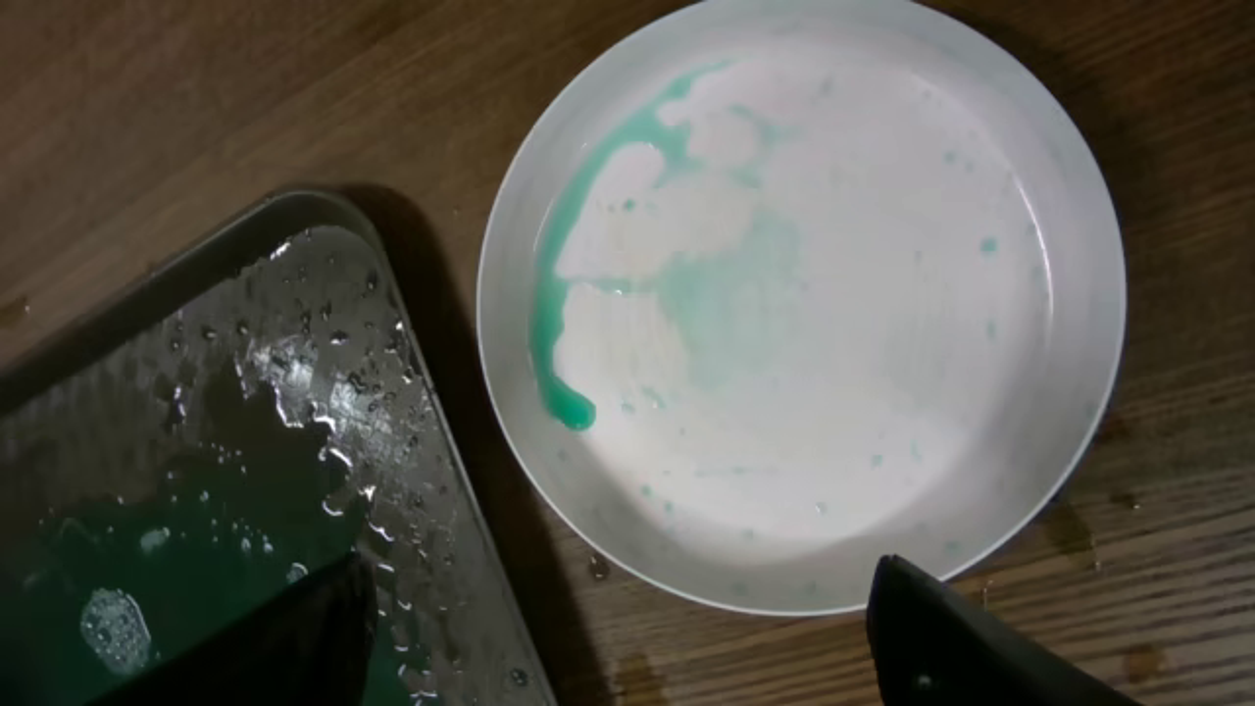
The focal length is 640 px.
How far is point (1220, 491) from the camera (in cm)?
18.0
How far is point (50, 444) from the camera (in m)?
0.326
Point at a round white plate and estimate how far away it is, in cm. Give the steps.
Position in the image: (844, 336)
Edges: (477, 308), (1126, 308)
Apparent size = 1126 - 477 = 649 px
Actual size ≈ 19.4 cm
Depth = focal length × actual size / apparent size = 640 × 19.4 / 649 = 19.1 cm
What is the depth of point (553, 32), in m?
0.242
